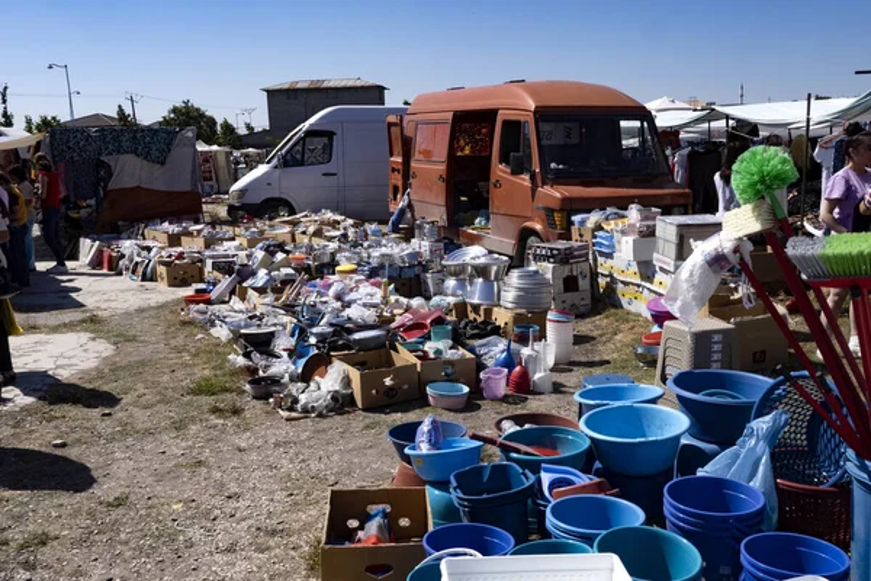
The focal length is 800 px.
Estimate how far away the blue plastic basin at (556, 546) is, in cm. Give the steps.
Edges: (511, 551), (592, 549)
True size ~ 28.6 cm
Apparent size = sqrt((592 - 511)**2 + (551 - 549)**2) = 81 px
Distance = focal length * true size / apparent size = 800 * 28.6 / 81 = 282.5 cm
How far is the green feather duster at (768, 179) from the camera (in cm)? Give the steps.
Edges: (766, 145), (745, 204)
True size ~ 19.3 cm
Apparent size = sqrt((766 - 745)**2 + (204 - 145)**2) = 63 px
Distance = focal length * true size / apparent size = 800 * 19.3 / 63 = 245.1 cm
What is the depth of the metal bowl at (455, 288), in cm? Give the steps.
Edges: (443, 287), (469, 287)
True size ~ 28.8 cm
Apparent size = 469 - 443 = 26 px
Distance = focal length * true size / apparent size = 800 * 28.8 / 26 = 886.2 cm
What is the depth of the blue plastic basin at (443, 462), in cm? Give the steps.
Edges: (408, 457), (482, 444)
True size ~ 35.8 cm
Apparent size = sqrt((482 - 408)**2 + (457 - 444)**2) = 75 px
Distance = focal length * true size / apparent size = 800 * 35.8 / 75 = 381.9 cm
